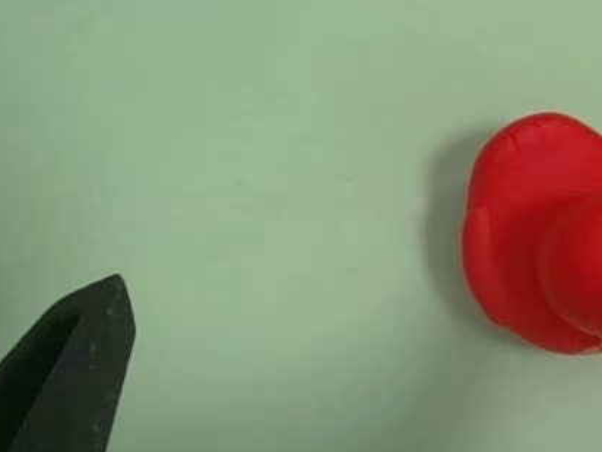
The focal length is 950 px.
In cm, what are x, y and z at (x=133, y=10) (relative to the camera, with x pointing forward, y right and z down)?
(23.3, -3.8, -4.9)

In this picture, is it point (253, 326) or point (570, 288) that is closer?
point (570, 288)

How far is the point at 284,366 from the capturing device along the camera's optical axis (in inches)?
8.38

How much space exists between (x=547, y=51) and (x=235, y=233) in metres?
0.083

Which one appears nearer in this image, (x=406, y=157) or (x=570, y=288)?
(x=570, y=288)

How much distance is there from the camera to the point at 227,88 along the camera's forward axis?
0.744 feet

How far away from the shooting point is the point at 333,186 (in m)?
0.219

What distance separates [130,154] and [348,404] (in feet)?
0.252

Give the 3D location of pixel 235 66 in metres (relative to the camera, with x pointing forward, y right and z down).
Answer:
(0.227, -0.014, -0.036)

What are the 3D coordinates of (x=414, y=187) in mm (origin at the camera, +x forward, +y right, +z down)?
(217, 26, -8)

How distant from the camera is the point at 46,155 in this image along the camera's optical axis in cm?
22.9

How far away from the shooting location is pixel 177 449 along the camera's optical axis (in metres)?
0.212

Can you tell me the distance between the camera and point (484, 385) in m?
0.206

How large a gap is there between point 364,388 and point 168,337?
0.046m

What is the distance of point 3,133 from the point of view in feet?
0.760

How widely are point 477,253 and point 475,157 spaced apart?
0.031m

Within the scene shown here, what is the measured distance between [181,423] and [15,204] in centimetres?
6.4

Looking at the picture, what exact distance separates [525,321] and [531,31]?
0.071m

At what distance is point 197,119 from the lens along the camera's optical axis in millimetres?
226

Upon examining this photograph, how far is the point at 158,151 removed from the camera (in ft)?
0.742
